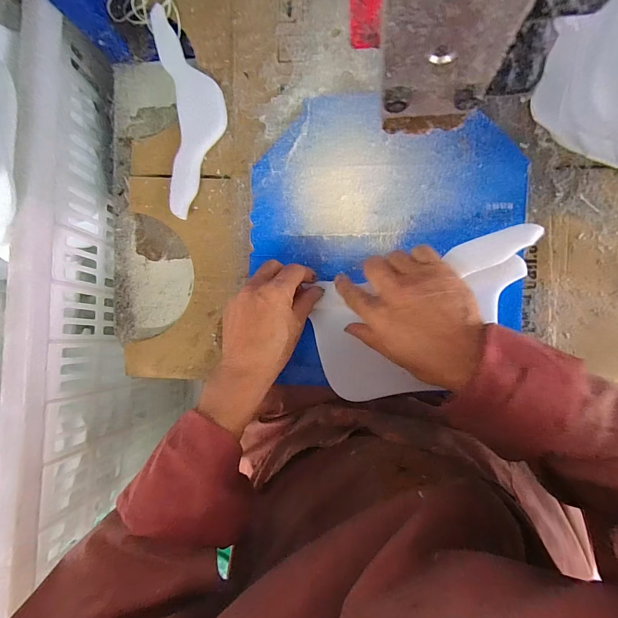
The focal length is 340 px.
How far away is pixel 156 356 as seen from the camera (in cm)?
41.1

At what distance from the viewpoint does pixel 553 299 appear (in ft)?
1.151

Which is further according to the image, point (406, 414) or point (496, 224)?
point (406, 414)

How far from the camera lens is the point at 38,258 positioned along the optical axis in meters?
0.332

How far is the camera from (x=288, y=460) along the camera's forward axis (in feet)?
1.309

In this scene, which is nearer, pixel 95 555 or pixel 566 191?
pixel 95 555

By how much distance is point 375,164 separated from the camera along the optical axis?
1.216 ft

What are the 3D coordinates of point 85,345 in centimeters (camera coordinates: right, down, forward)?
(-26.8, 4.4, 41.5)

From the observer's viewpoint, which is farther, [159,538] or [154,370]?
[154,370]

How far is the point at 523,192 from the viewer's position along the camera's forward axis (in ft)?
1.135

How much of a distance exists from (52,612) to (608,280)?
1.819 ft

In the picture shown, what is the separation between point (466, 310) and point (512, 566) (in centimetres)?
18.1

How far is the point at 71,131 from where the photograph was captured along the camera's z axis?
0.408 m

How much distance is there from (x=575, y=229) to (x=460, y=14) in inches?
14.03

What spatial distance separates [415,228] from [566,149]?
0.170 metres

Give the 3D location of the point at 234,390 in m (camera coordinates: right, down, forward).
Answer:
(-0.062, 0.069, 0.289)

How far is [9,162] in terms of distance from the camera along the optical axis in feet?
1.021

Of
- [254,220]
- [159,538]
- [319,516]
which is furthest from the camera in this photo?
[254,220]

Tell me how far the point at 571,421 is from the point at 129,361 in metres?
0.433

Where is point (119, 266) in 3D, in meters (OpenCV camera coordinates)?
(-0.241, -0.055, 0.439)

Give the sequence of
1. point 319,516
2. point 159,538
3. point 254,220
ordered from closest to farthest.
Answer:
point 159,538 → point 319,516 → point 254,220

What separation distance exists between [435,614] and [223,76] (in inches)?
20.38

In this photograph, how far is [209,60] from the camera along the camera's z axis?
0.406m
